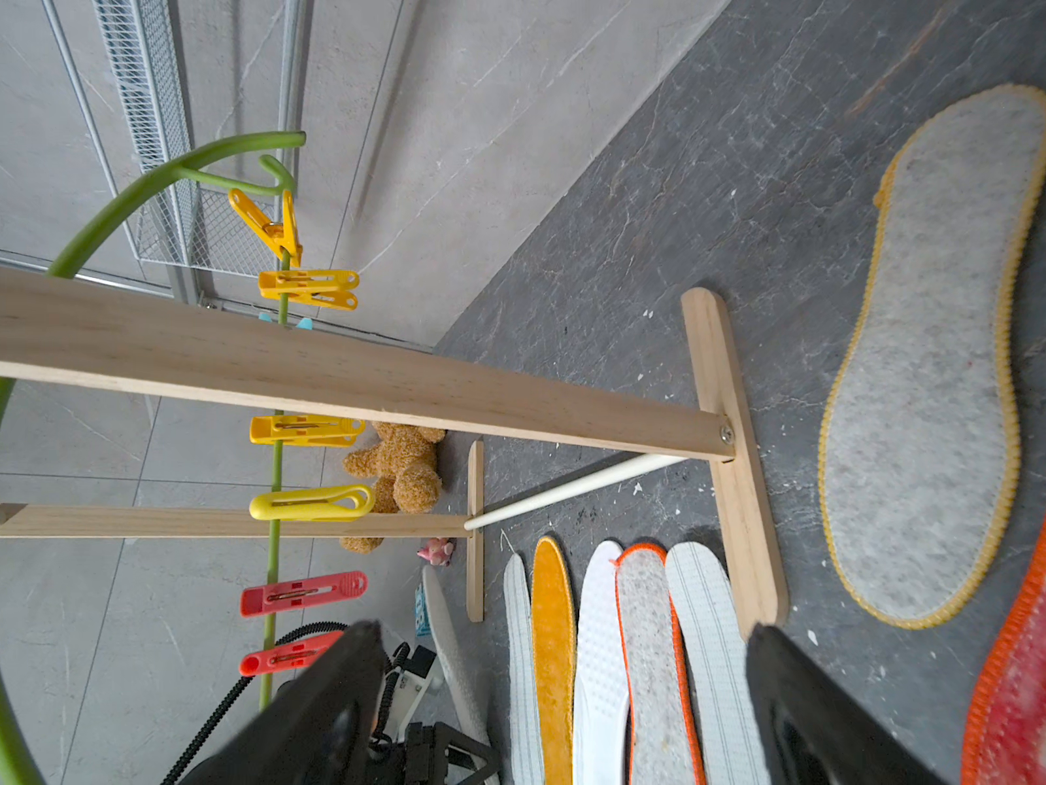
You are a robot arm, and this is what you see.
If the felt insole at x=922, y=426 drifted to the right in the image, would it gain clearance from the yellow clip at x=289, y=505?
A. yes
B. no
A. yes
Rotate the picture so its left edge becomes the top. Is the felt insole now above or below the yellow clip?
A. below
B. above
A. below
